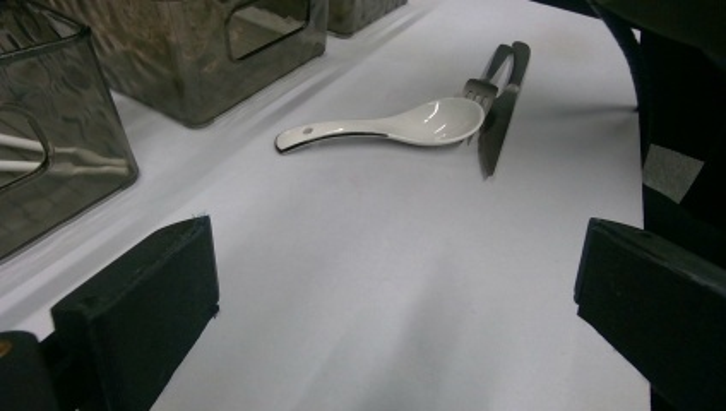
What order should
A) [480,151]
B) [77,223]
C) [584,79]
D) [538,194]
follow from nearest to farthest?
[77,223], [538,194], [480,151], [584,79]

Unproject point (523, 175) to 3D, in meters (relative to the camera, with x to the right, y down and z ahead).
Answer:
(0.105, -0.020, 0.243)

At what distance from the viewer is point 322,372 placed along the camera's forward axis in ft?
0.472

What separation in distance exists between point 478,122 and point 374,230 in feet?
0.354

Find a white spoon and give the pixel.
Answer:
[389, 129]

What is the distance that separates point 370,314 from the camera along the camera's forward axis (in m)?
0.163

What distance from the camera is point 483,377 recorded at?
0.151 m

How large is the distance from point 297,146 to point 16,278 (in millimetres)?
144

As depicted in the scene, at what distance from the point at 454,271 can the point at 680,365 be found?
0.122 meters

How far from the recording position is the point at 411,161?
237 mm

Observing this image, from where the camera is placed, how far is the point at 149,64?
0.690 feet

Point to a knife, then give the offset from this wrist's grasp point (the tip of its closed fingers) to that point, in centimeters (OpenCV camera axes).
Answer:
[499, 117], offset (9.3, -7.5, 16.7)

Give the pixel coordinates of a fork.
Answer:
(488,81)

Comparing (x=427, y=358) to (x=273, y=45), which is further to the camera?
(x=273, y=45)

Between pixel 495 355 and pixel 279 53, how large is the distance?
234 mm

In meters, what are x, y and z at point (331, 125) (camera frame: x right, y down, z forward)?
(-0.020, -0.050, 0.231)

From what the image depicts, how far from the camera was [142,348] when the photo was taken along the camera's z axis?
64 millimetres

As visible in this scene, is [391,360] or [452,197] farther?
[452,197]

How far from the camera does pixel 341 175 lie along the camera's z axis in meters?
0.221

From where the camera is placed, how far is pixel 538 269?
192 millimetres
